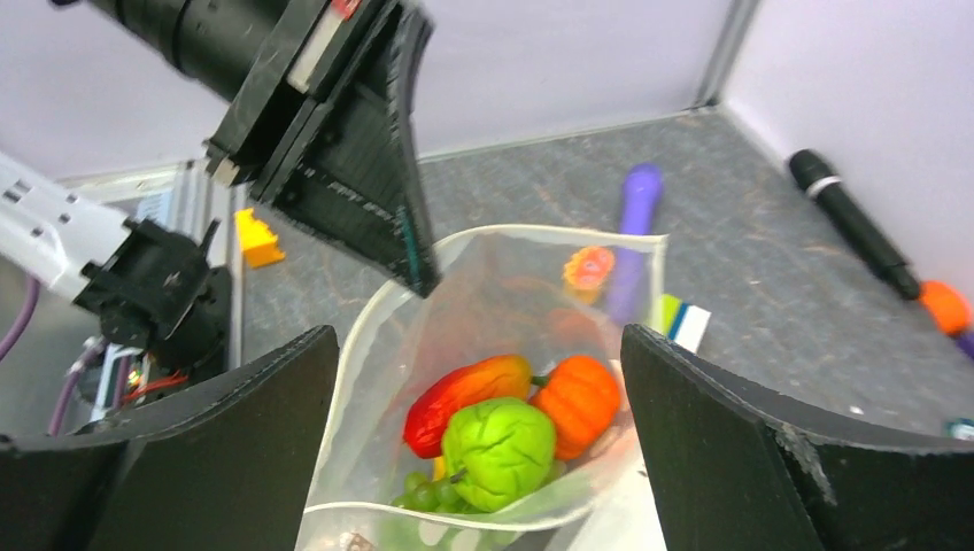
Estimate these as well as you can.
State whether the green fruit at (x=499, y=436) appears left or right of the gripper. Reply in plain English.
right
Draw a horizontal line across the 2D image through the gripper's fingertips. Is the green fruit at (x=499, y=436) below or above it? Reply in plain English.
The green fruit at (x=499, y=436) appears below the gripper's fingertips in the 2D image.
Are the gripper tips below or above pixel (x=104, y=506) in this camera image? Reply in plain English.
In the camera image, the gripper tips are above pixel (x=104, y=506).
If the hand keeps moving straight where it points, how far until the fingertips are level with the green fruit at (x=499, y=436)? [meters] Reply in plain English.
Roughly 0.030 m.
